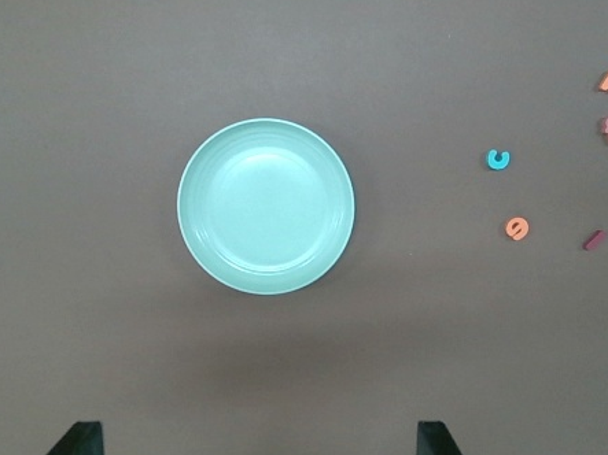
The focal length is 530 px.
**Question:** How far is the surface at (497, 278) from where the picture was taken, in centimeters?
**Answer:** about 63.4 centimeters

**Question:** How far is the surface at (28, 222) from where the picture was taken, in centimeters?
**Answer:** about 61.4 centimeters

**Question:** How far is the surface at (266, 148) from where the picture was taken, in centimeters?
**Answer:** about 59.7 centimeters

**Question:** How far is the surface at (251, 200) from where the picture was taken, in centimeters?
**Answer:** about 60.7 centimeters

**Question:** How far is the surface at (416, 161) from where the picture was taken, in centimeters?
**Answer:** about 61.3 centimeters

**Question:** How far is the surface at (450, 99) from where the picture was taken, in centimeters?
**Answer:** about 60.3 centimeters

